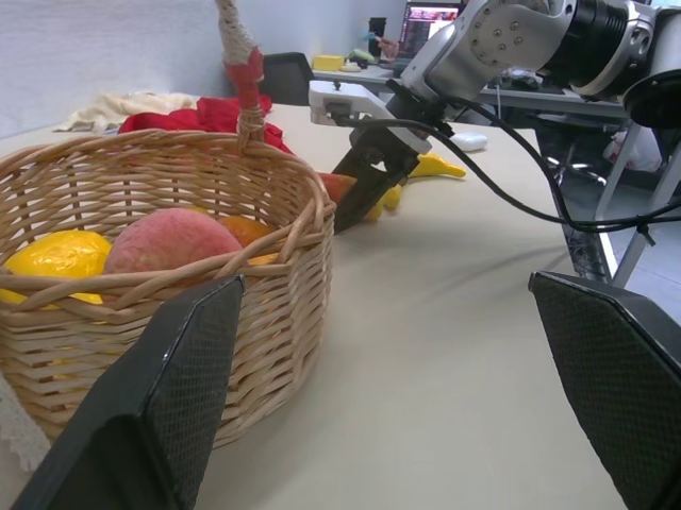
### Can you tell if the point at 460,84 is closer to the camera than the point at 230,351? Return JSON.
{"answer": false}

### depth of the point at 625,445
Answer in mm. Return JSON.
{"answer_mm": 68}

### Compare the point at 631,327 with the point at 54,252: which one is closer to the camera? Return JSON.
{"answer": "point at 631,327"}

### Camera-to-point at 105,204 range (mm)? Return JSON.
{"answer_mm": 306}

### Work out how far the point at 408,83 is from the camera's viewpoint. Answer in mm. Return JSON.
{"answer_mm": 351}

